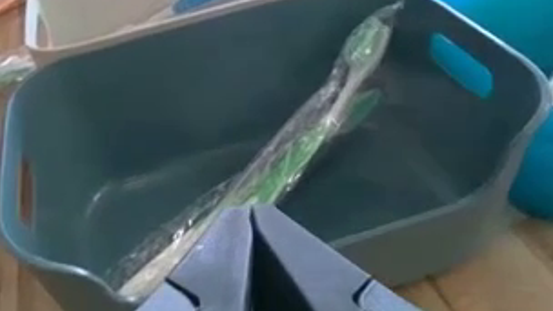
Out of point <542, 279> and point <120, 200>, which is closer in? Between point <542, 279> and point <120, 200>, the one that comes first in depth is point <542, 279>.
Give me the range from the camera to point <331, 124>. The estimated depth of point <331, 124> from the camera is 29.0 centimetres.
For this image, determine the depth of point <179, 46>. The camera sees point <179, 46> at a depth of 29.4 centimetres.
